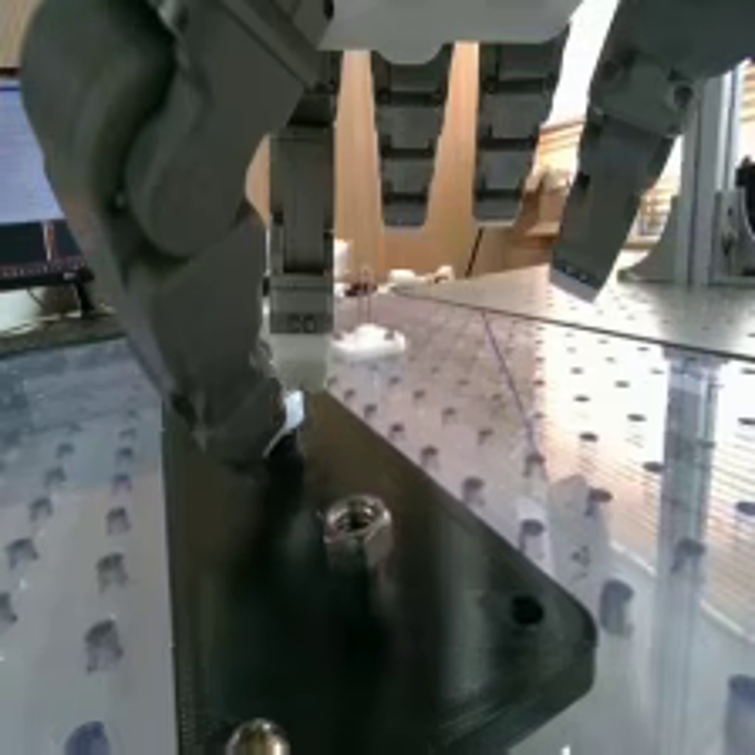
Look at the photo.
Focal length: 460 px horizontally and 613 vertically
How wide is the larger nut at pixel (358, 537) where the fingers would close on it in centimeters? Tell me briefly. Looks like 1.2 centimeters.
